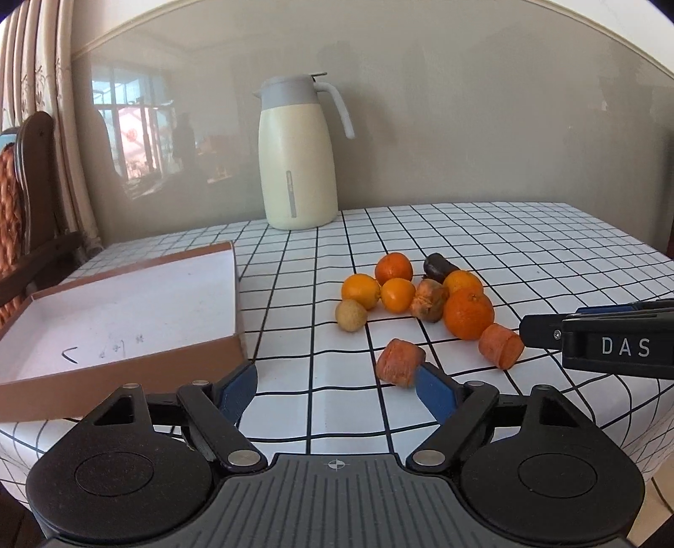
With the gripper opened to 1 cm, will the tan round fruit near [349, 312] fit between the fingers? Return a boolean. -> false
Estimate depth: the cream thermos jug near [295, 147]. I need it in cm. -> around 46.8 cm
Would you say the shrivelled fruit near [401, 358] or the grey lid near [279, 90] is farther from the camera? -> the grey lid
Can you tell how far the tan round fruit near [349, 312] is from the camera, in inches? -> around 10.1 in
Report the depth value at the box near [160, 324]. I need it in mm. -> around 295 mm
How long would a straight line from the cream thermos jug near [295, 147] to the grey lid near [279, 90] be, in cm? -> around 10.4 cm
